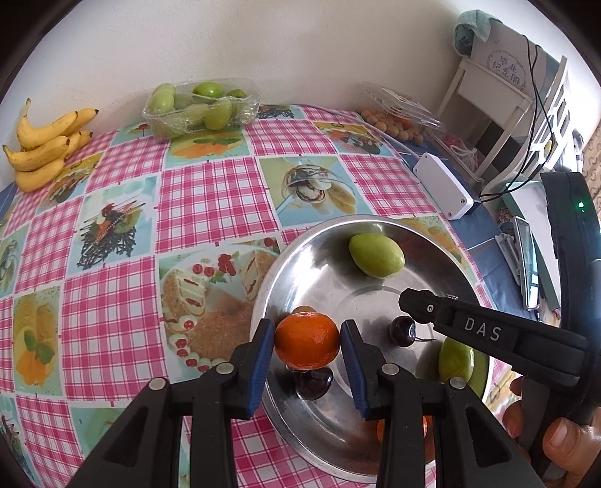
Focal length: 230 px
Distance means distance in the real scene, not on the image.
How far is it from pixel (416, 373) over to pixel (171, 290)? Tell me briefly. Straight line: 8.9 inches.
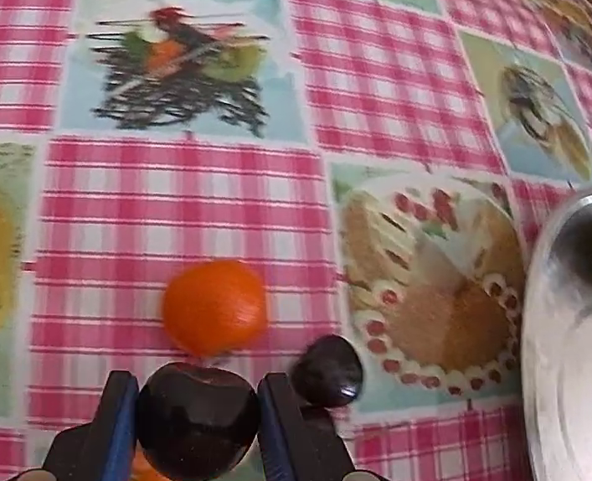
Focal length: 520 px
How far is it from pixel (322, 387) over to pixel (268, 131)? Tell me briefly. Straight line: 4.7 inches.
